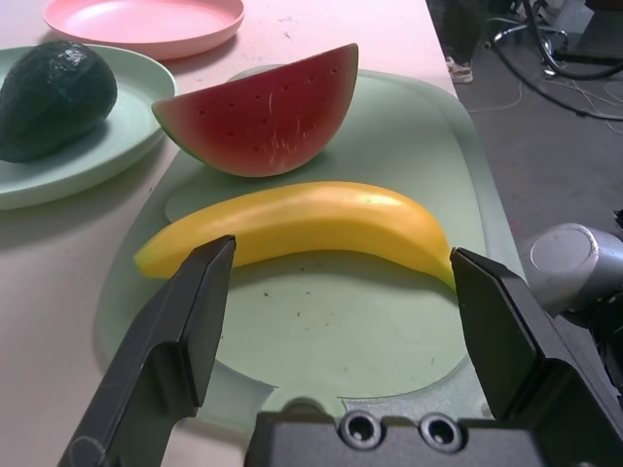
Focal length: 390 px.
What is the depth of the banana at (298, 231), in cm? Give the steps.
Real size ~ 13.5 cm
Opposite edges: (168, 226), (445, 237)
Size in pixels = sqrt((445 - 168)**2 + (237 - 226)**2) = 277 px
Depth = focal length * real size / size in pixels = 390 * 13.5 / 277 = 19.0 cm
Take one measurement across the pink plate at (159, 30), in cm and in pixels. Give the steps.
Real size ~ 16.9 cm
Opposite edges: (53, 30), (237, 30)
Size in pixels = 237 - 53 = 184 px
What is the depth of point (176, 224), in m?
0.182
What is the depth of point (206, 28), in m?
0.422
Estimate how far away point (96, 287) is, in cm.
19.5
